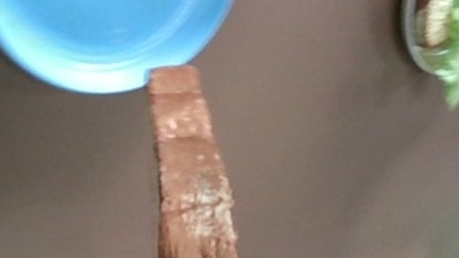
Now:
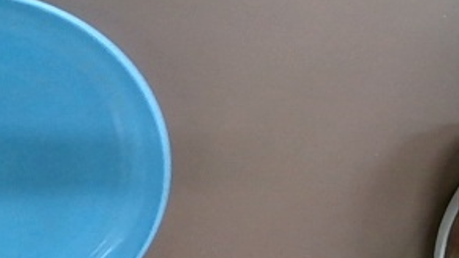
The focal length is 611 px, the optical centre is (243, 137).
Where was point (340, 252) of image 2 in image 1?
[340, 16]
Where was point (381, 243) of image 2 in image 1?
[366, 8]
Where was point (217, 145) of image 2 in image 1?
out of view
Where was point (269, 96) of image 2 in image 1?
out of view
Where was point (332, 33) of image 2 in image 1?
out of view
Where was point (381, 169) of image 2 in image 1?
out of view
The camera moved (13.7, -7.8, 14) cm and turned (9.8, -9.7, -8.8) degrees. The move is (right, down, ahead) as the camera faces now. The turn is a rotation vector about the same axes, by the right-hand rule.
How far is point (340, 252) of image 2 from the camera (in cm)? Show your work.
Match in image 1: (340, 16)
Lens distortion: small
Corrected for the turn = (340, 16) rotated by (-9.8, 9.7, 8.8) degrees = (457, 144)
Disparity in x = 457 − 340 = 117 px
Pixels from centre = 457 − 243 = 214 px
Depth = (focal length × move right − pixels from centre × move ahead) ÷ disparity = (611 × 13.7 − 214 × 14) ÷ 117 = (8370.7 − 2996) ÷ 117 = 5374.7 ÷ 117 = 45.9 cm
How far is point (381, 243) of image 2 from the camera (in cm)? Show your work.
Match in image 1: (366, 8)
Lens distortion: small
Corrected for the turn = (366, 8) rotated by (-9.8, 9.7, 8.8) degrees = (486, 139)
Disparity in x = 486 − 381 = 105 px
Pixels from centre = 486 − 243 = 243 px
Depth = (focal length × move right − pixels from centre × move ahead) ÷ disparity = (611 × 13.7 − 243 × 14) ÷ 105 = (8370.7 − 3402) ÷ 105 = 4968.7 ÷ 105 = 47.3 cm
